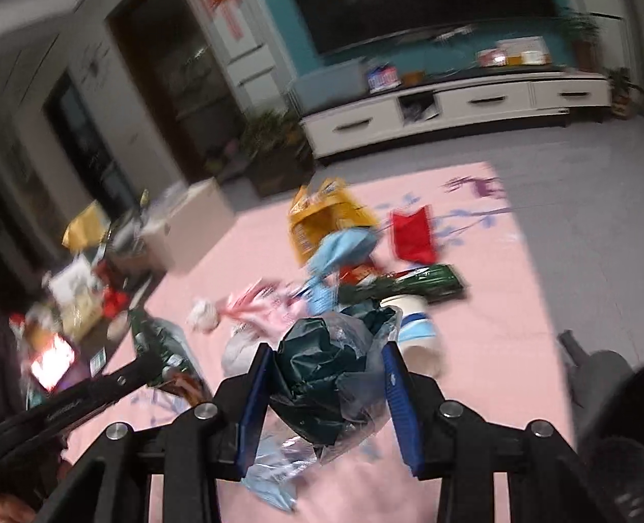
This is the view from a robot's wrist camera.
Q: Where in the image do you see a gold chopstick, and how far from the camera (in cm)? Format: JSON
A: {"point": null, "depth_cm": null}
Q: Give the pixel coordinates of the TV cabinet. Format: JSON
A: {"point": [452, 105]}
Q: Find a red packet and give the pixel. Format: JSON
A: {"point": [412, 237]}
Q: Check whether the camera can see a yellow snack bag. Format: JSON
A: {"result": true}
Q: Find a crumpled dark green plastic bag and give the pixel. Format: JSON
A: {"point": [320, 374]}
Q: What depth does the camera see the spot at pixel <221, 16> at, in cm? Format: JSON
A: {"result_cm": 166.5}
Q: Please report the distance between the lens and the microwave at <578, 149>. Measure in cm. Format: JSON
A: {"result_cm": null}
